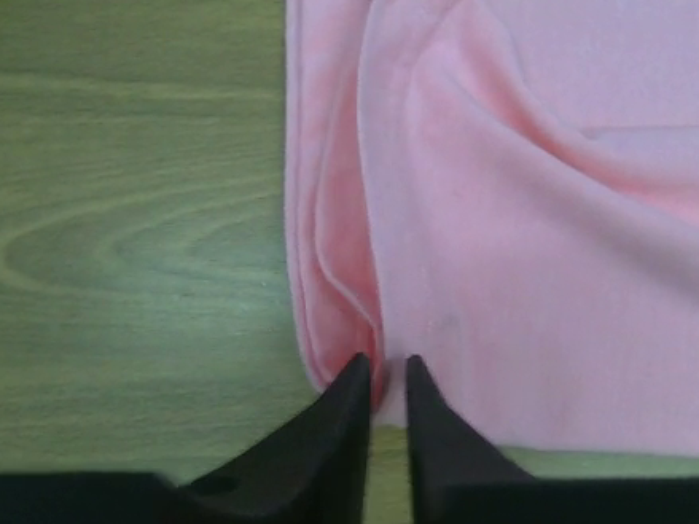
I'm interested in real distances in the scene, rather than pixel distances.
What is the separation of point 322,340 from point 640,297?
102mm

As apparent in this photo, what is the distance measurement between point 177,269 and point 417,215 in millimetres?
77

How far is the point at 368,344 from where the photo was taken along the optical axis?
0.19m

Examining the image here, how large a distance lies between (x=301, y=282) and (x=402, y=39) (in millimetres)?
82

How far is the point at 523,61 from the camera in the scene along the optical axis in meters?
0.20

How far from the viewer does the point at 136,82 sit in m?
0.20

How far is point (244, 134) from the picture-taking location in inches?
7.94

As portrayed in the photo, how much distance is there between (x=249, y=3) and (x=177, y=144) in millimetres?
50

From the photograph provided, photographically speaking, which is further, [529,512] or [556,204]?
[556,204]

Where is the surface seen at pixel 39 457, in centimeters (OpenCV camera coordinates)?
(-9.5, 6.0, 19.8)

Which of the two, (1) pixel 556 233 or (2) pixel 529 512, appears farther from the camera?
(1) pixel 556 233

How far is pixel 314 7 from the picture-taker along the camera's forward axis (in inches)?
7.93

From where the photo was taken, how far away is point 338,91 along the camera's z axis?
196 mm

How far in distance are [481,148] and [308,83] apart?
5.8 centimetres

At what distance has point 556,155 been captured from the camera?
0.631 ft

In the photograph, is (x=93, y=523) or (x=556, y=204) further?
(x=556, y=204)

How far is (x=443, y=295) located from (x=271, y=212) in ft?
0.20

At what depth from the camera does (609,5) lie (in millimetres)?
199

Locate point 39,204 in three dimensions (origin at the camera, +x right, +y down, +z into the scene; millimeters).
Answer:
(-95, -17, 203)

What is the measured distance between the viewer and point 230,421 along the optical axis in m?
0.20

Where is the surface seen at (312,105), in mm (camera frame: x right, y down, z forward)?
(-11, -48, 198)
